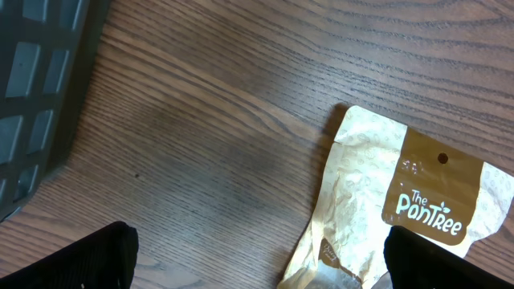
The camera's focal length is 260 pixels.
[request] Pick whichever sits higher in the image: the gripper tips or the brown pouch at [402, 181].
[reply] The brown pouch at [402, 181].
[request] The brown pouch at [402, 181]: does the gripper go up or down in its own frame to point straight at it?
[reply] Down.
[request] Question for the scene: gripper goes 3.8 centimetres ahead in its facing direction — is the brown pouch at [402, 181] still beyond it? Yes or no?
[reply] Yes.
